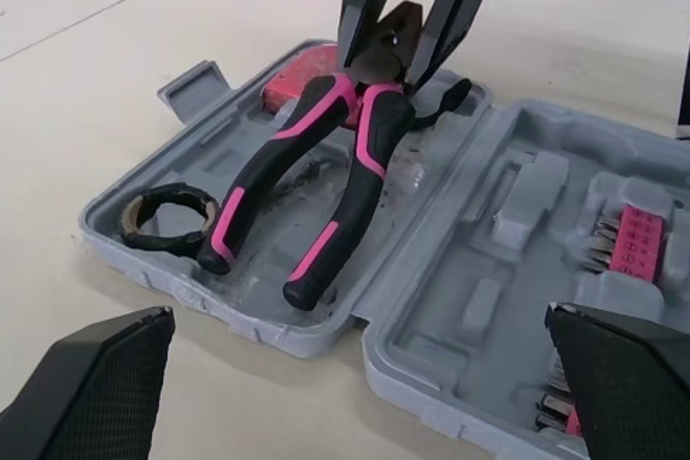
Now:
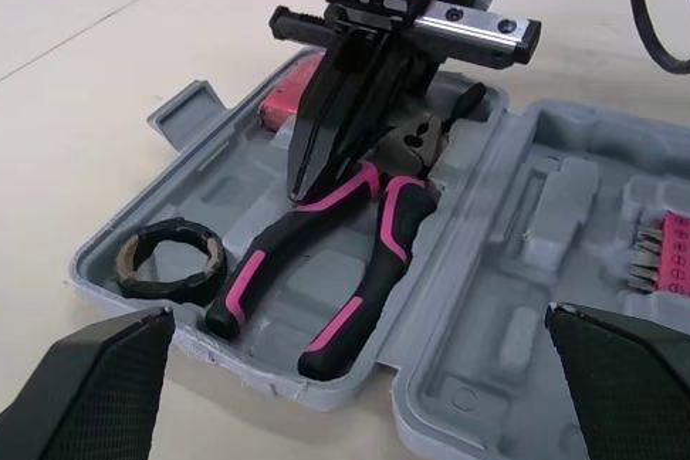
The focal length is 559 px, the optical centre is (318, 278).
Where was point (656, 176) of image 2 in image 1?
[621, 175]
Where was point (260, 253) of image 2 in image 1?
moved
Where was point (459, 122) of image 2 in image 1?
[445, 115]
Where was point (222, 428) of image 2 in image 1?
[209, 370]
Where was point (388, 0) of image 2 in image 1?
moved
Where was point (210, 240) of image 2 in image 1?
[209, 204]
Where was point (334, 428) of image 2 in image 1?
[310, 375]
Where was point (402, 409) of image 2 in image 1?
[370, 354]
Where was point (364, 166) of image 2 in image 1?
moved
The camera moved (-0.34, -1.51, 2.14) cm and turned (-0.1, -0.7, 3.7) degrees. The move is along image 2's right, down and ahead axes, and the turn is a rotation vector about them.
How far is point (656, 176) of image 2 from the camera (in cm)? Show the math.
In image 1: (621, 175)
Lens distortion: small
With the camera's turn undone = (621, 175) rotated by (0.1, 0.7, -3.7) degrees = (623, 154)
Parallax in x = 623 − 656 = -33 px
Pixels from centre = 623 − 318 = 305 px
Depth = (focal length × move right − pixels from centre × move ahead) ÷ parallax = (559 × (-0.34) − 305 × 2.14) ÷ (-33) = (-190.06 − 652.7) ÷ (-33) = -842.76 ÷ (-33) = 25.5 cm
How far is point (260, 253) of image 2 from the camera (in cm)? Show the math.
In image 1: it moved, so can't triangulate
Depth by eye ≈ 20.9 cm
